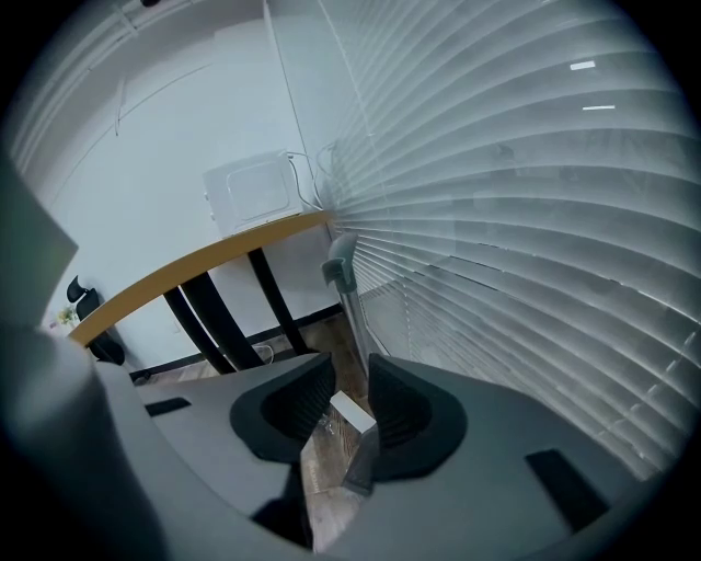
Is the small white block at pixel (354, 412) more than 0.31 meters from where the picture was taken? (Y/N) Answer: Y.
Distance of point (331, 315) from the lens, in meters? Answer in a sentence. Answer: In camera coordinates, point (331, 315) has a depth of 1.235 meters.
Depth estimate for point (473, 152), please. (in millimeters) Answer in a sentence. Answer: From the lens, point (473, 152) is about 103 millimeters away.
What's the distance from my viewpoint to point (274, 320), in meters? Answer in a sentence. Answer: In camera coordinates, point (274, 320) has a depth of 1.080 meters.
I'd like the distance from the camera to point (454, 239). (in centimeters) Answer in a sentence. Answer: Along the camera's viewing axis, point (454, 239) is 16.6 centimeters out.
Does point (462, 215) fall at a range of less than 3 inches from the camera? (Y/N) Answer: N.
